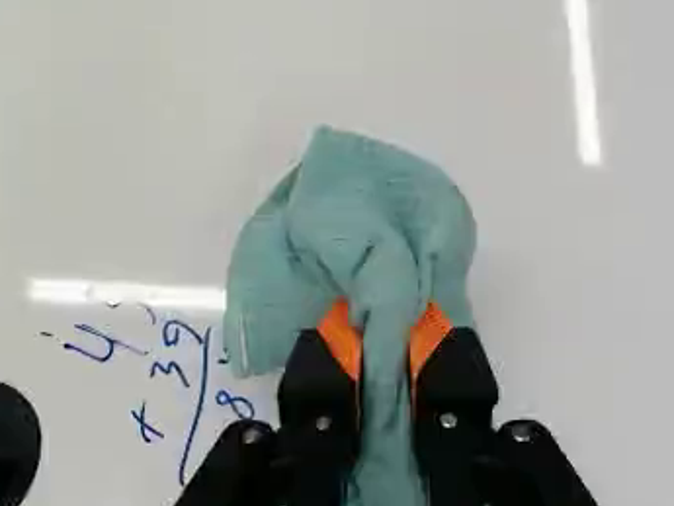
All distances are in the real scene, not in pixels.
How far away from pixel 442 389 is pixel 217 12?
365 mm

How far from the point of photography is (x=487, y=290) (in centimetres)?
30.3

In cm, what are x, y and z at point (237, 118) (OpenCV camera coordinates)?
(-7.3, -10.0, 35.2)

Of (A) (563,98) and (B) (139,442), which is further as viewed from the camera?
(A) (563,98)

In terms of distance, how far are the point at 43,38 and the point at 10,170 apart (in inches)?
4.60

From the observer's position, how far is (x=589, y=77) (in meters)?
0.347

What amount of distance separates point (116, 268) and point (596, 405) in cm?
32.0

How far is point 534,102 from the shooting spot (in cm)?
34.3

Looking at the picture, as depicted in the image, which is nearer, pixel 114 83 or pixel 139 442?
pixel 139 442

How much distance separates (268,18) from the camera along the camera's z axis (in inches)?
14.89

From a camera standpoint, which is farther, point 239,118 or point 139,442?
point 239,118

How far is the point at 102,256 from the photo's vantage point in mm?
325

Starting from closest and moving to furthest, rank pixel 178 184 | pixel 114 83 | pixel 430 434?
pixel 430 434
pixel 178 184
pixel 114 83

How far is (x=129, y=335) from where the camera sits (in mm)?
309

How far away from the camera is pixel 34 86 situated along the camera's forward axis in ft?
1.213

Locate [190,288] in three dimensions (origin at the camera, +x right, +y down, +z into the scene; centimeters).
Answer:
(-9.4, 2.3, 31.5)

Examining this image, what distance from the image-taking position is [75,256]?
32.6 cm

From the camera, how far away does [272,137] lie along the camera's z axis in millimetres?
345

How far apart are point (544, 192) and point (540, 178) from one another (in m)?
0.011

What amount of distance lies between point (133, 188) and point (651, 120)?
0.387 metres

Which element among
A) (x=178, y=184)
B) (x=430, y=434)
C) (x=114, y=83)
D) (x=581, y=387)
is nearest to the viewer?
(x=430, y=434)

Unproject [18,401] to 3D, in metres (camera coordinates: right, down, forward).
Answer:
(-0.189, 0.088, 0.299)

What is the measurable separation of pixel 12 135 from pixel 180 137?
0.122 metres
